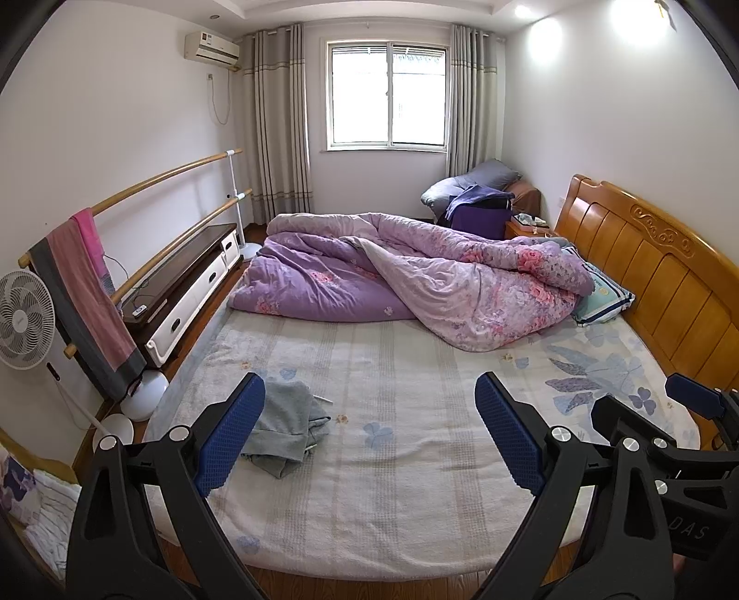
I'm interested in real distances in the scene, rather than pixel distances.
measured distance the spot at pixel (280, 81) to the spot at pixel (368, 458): 343cm.
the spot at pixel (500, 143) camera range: 283cm.
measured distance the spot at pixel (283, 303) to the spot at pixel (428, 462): 80cm.
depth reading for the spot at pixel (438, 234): 139cm.
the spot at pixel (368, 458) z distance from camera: 65cm.
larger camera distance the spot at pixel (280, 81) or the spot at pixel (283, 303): The spot at pixel (280, 81).
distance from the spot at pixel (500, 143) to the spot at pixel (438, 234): 245cm.
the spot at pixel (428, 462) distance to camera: 63cm.
